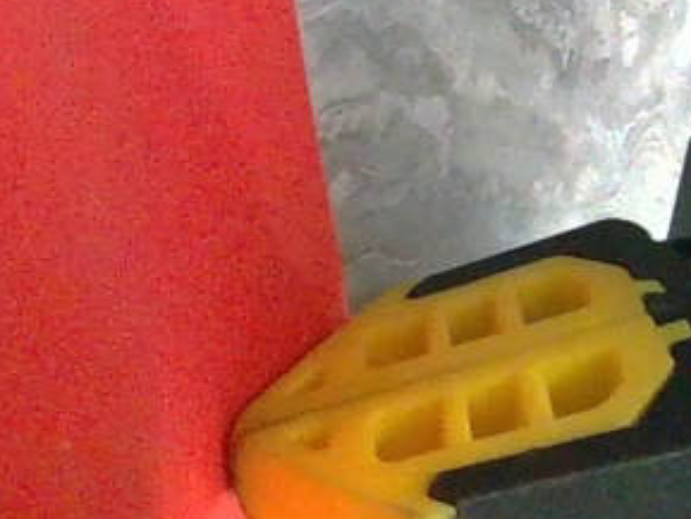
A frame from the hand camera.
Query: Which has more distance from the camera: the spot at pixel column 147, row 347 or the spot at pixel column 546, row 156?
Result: Of the spot at pixel column 546, row 156 and the spot at pixel column 147, row 347, the camera is farther from the spot at pixel column 546, row 156.
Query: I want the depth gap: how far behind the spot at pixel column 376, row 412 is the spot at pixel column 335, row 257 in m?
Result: The difference in camera distance, the spot at pixel column 335, row 257 minus the spot at pixel column 376, row 412, is 0.022m.
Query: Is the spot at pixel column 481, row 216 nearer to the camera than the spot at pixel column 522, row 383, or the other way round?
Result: Out of the spot at pixel column 522, row 383 and the spot at pixel column 481, row 216, closest to the camera is the spot at pixel column 522, row 383.
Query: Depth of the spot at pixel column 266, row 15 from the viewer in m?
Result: From where the picture was taken, the spot at pixel column 266, row 15 is about 0.125m away.
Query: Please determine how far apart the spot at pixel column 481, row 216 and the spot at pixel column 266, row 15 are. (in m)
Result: The spot at pixel column 481, row 216 and the spot at pixel column 266, row 15 are 0.081m apart.
